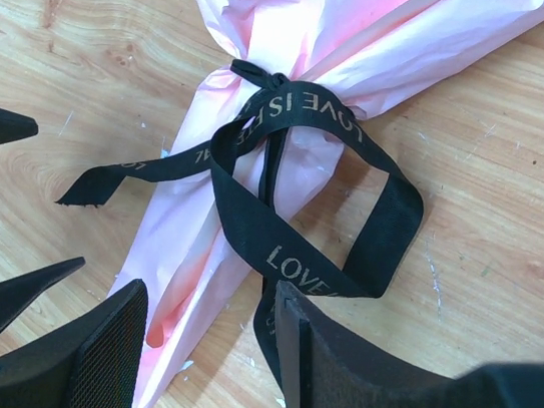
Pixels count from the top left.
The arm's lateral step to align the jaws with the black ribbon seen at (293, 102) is 32 mm to the right.
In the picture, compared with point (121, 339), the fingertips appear higher.
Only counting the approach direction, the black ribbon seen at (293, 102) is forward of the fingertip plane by 77 mm.
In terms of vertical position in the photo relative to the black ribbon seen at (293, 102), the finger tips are further down.
